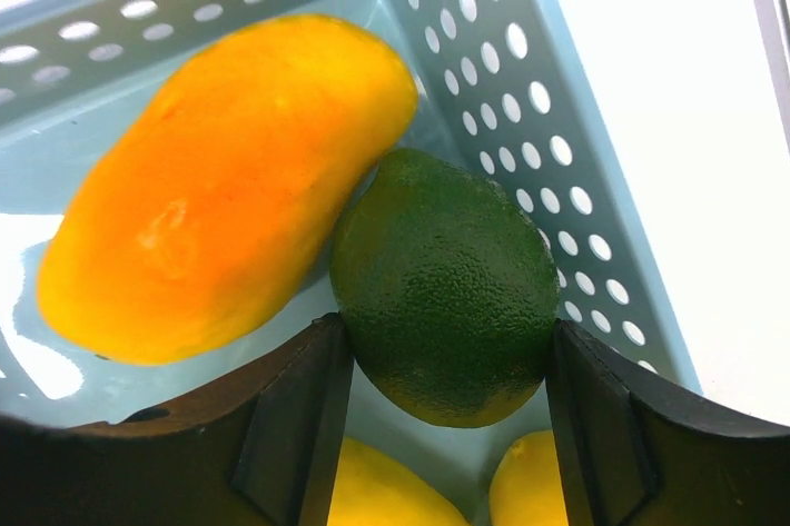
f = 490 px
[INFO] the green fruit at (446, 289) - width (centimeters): 6
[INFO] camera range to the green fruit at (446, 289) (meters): 0.12
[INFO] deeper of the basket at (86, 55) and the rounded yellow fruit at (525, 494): rounded yellow fruit
